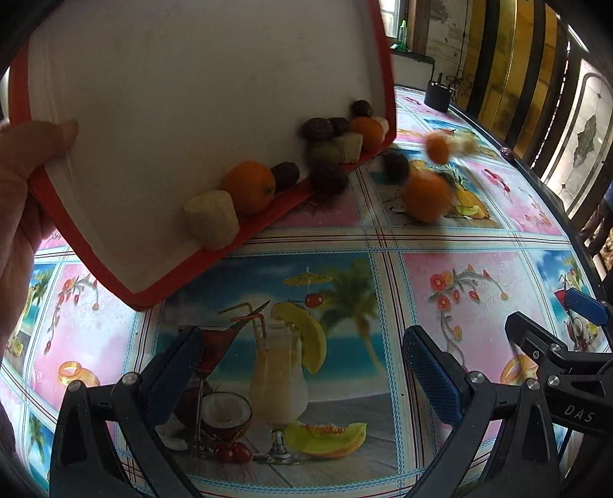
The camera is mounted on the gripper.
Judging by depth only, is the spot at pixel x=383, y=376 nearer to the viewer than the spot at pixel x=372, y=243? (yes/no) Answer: Yes
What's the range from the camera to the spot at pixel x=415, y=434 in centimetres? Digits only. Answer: 7.9
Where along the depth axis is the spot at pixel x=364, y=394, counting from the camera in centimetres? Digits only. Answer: 9.6
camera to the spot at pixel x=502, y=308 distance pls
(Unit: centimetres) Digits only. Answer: 11.7
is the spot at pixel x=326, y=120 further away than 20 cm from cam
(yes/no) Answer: No
